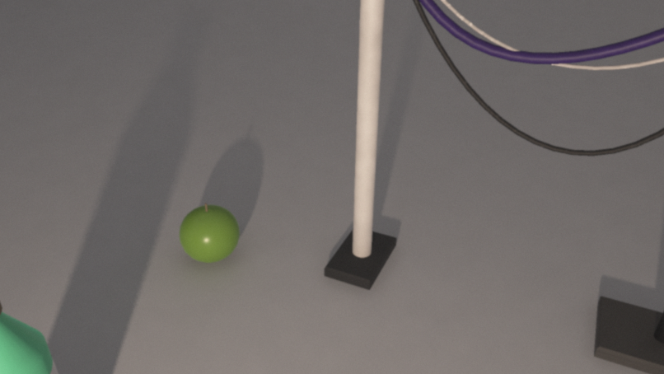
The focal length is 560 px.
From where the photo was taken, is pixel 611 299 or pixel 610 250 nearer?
pixel 611 299

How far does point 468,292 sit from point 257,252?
25.5 cm

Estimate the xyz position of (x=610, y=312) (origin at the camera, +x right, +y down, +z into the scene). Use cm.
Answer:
(29.1, 13.1, 58.1)

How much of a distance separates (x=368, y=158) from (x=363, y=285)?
14.6 cm

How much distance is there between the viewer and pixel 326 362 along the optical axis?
1.779 ft

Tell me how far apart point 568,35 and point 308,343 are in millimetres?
1241

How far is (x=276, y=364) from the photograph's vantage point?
1.773ft

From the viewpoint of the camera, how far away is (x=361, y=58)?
533 mm

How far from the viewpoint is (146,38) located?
1.416 m

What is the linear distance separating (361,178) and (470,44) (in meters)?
0.185

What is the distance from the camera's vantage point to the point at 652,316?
0.576 metres

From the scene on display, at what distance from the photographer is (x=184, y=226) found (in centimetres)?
64.1

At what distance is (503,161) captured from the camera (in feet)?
2.904

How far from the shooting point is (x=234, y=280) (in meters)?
0.642

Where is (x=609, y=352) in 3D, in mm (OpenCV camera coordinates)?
(268, 160, 538)

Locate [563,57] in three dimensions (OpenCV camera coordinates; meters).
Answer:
(0.192, -0.108, 0.460)

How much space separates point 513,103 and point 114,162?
0.735 meters

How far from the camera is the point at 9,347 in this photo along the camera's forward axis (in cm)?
37.1

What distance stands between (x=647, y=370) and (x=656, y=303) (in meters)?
0.112
